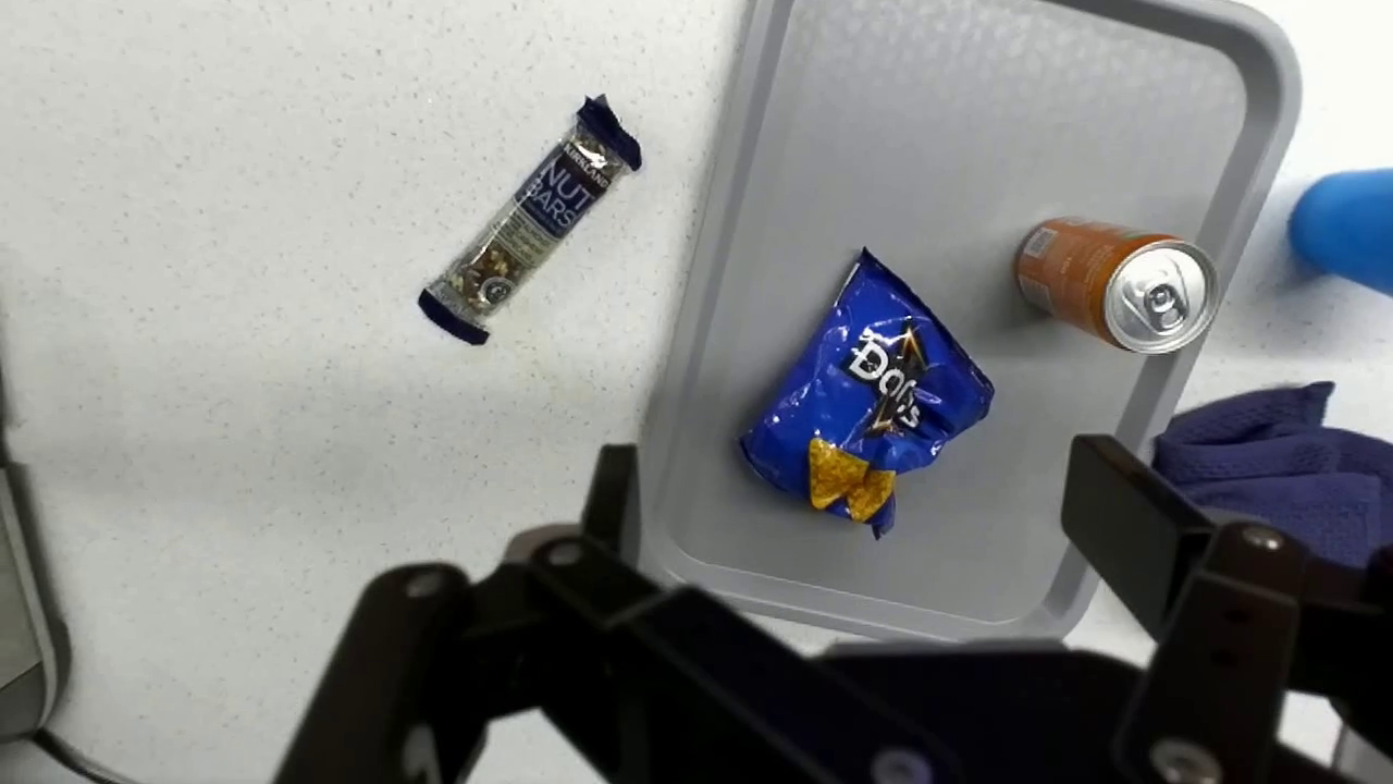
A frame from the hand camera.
Q: Can you tell whether the orange can is broader than 3.5 centimetres?
A: yes
Q: What size is the orange can along its longest edge (cm)? Roughly is fine. Leave out the unit.
A: 11
Q: Verify: width of the chip bag > 5 centimetres?
A: yes
Q: I'd like the distance from the camera to the chip bag. (in cm) Roughly is fine. Leave out the unit.
A: 44
